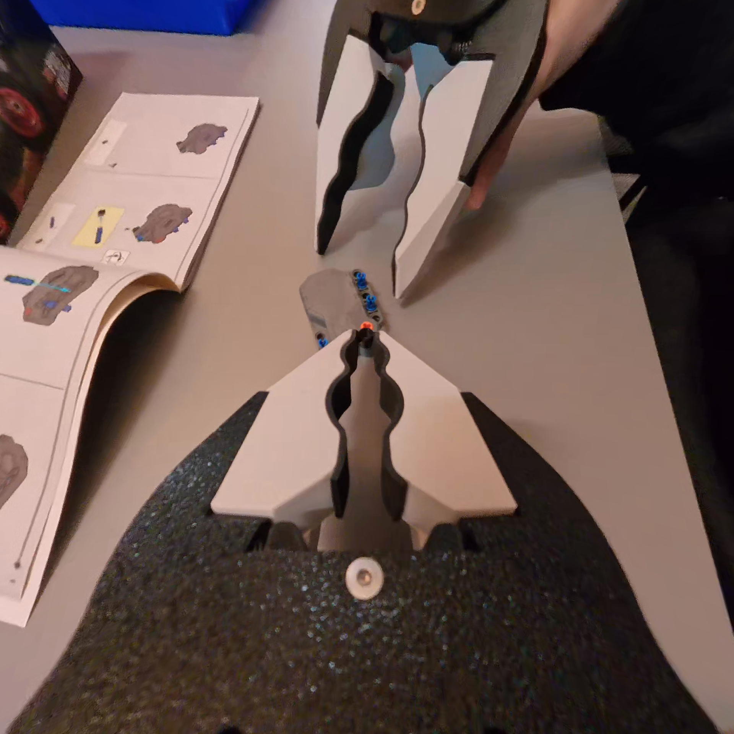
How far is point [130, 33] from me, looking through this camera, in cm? The z-distance from the camera to point [130, 33] is 31.6 centimeters.
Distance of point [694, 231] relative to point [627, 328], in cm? distance from point [627, 328] to point [694, 231] is roughly 9.8 centimeters
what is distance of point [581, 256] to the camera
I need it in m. Looking through the camera, point [581, 256] is about 0.202 meters away.
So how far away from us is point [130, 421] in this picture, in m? The distance from the camera to point [130, 421] is 0.170 meters.
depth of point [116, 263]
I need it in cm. The camera sees point [116, 263] at a depth of 20.5 centimeters.
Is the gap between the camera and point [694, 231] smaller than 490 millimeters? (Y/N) Y.
